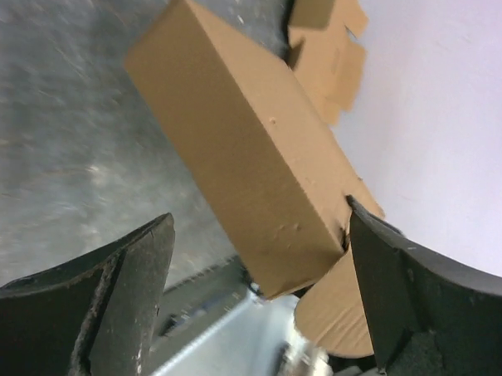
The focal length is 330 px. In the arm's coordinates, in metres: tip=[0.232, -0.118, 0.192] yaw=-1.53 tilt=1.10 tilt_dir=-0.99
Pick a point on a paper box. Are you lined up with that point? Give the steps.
Paper box: pixel (270, 168)
Spot straight below the gripper: (41, 155)
Offset right in the picture ≈ 0.047 m
Offset up in the picture ≈ 0.005 m (measured in the arm's xy plane; from this camera angle, the point appears below the landing spot)
Picture right, in the arm's axes = (cos(yaw), sin(yaw)) = (cos(-1.53), sin(-1.53)) = (0.041, -0.999)
Picture up, in the arm's axes = (-sin(yaw), cos(yaw)) = (0.999, 0.041)
Move = offset right * picture right + offset up * picture up = 0.047 * (0.041, -0.999) + 0.005 * (0.999, 0.041) = (0.007, -0.047) m
Goal = tip + move = (0.232, -0.118) + (0.007, -0.047) = (0.239, -0.165) m
Length of the move = sqrt(0.007^2 + (-0.047)^2) = 0.048 m
Lined up (within 0.02 m)? 0.048 >= 0.02, so no
